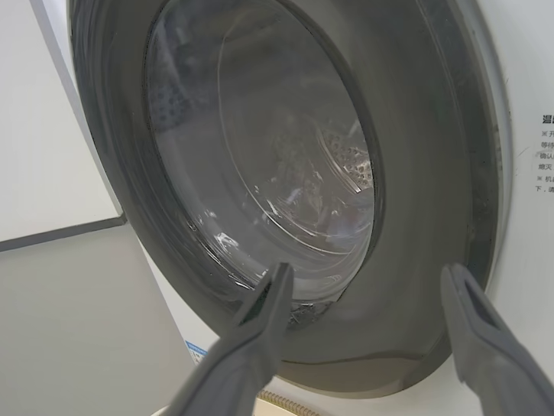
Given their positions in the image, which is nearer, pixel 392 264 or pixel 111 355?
pixel 392 264

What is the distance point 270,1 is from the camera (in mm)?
255

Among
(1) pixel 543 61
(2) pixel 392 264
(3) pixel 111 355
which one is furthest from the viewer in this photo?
(3) pixel 111 355

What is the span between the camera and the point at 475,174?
0.174 metres

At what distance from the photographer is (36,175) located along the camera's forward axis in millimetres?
1441

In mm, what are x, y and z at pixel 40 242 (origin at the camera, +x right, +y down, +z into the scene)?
(-812, 123, 1479)

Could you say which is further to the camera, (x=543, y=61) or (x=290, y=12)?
(x=290, y=12)

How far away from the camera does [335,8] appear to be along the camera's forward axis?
0.665 ft

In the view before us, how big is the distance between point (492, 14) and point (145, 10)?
287mm

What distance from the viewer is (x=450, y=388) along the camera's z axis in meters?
0.296

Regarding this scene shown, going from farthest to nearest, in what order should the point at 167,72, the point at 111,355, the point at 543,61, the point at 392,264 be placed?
the point at 111,355
the point at 167,72
the point at 392,264
the point at 543,61

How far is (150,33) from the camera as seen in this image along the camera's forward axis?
36.6cm

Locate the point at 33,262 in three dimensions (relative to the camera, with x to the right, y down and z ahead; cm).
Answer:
(-79.3, 18.2, 140.1)

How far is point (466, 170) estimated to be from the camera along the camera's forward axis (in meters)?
0.176

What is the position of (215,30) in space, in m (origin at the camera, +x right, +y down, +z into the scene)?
(-0.050, -0.148, 0.330)

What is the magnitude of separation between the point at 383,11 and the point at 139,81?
0.975ft

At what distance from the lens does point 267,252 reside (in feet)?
1.397

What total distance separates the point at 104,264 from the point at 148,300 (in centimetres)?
33.1

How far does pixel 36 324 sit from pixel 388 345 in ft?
3.389

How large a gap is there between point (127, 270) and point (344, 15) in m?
1.133

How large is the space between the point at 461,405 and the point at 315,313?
0.494 ft

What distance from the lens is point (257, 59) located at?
322mm

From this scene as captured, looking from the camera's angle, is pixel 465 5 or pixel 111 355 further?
pixel 111 355
